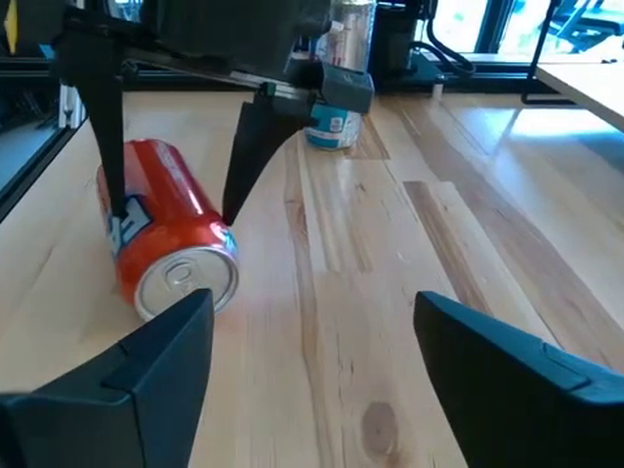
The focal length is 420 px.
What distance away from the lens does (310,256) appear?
0.288m

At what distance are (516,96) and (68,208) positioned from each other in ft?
1.762

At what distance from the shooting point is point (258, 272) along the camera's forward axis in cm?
27.3

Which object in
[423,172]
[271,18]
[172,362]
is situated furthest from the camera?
[423,172]

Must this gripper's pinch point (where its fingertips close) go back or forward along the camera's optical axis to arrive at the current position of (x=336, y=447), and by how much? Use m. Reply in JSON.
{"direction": "forward", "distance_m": 0.078}

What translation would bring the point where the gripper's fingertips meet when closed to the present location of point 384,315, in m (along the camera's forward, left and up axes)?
(0.142, -0.039, -0.029)

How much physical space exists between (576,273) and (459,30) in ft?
9.512

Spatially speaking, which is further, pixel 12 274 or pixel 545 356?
pixel 12 274

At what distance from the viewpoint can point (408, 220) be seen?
1.078ft

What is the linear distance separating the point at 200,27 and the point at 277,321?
6.17 inches

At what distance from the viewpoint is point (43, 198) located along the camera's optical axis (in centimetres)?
32.4

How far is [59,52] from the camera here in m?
0.171

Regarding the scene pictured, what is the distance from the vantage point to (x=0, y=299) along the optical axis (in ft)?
0.785

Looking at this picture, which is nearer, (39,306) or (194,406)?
(194,406)

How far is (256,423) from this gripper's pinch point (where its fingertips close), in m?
0.113

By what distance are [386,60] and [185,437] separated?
53.0cm

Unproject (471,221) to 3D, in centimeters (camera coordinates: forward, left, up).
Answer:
(33.2, -12.2, 1.0)

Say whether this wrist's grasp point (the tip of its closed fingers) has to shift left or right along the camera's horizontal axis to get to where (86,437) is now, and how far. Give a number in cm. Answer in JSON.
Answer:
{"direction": "left", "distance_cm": 2.8}

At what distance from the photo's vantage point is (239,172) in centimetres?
24.4

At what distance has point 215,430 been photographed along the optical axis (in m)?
0.189

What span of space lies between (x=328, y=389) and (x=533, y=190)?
271mm

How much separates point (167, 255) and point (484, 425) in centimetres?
16.7

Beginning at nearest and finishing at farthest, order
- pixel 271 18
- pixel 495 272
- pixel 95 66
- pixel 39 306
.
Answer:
1. pixel 271 18
2. pixel 95 66
3. pixel 39 306
4. pixel 495 272

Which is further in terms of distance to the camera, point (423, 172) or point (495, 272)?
point (423, 172)

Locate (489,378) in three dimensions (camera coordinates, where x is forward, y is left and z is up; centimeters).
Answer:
(7.6, -3.1, -2.6)

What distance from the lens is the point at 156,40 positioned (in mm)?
180

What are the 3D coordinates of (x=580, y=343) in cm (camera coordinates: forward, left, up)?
(24.4, -15.0, -6.1)
